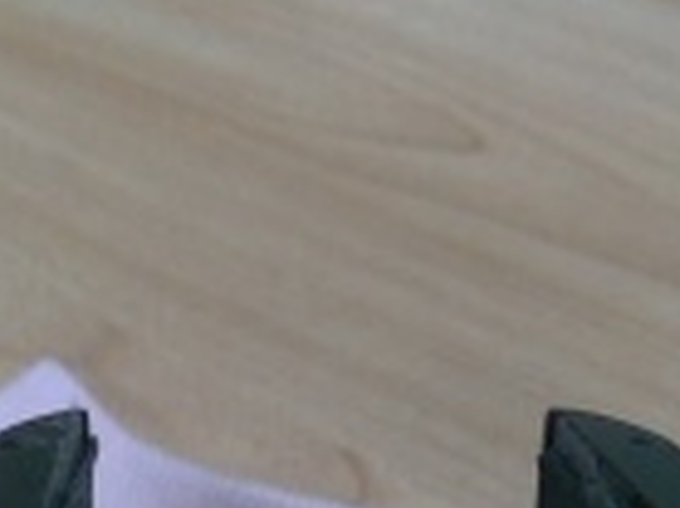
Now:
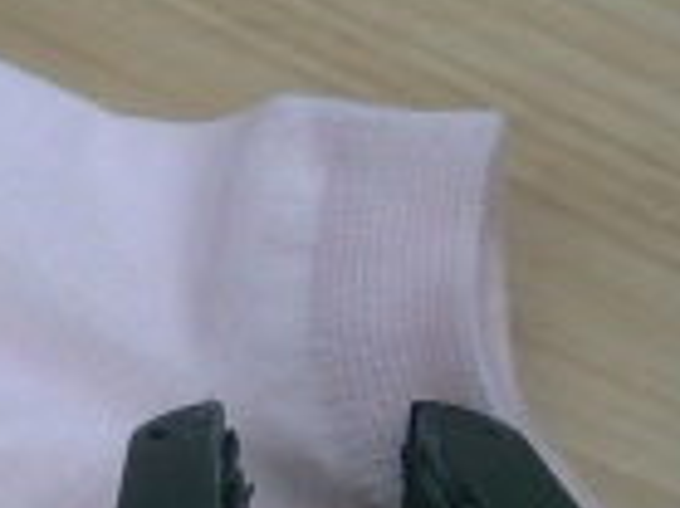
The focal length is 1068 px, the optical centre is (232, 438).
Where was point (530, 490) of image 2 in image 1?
on the gripper
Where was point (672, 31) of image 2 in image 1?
out of view
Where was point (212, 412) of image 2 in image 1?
on the gripper
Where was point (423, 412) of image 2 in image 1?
on the gripper
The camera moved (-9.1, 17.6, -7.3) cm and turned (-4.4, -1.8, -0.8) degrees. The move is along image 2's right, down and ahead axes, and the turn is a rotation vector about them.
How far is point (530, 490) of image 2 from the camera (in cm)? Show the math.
Match in image 1: it moves with the camera, so can't triangulate
Estimated depth ≈ 8.1 cm
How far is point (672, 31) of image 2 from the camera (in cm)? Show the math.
Match in image 1: out of view, so can't triangulate
Estimated depth ≈ 14.6 cm
